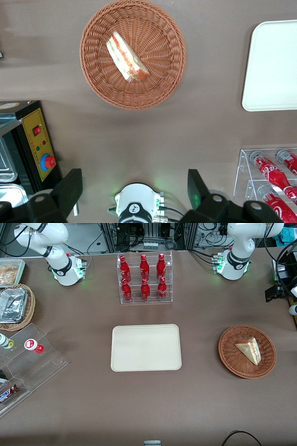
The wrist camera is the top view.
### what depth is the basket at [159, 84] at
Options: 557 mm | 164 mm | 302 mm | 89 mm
557 mm

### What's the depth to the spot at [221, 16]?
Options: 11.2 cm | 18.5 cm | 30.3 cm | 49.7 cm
49.7 cm

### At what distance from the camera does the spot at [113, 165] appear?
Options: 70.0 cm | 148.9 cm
70.0 cm

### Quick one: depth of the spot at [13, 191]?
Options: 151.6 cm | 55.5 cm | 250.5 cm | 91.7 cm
55.5 cm

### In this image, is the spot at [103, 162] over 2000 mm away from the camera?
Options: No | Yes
No

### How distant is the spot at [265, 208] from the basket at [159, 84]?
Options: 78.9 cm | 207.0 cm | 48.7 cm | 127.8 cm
48.7 cm

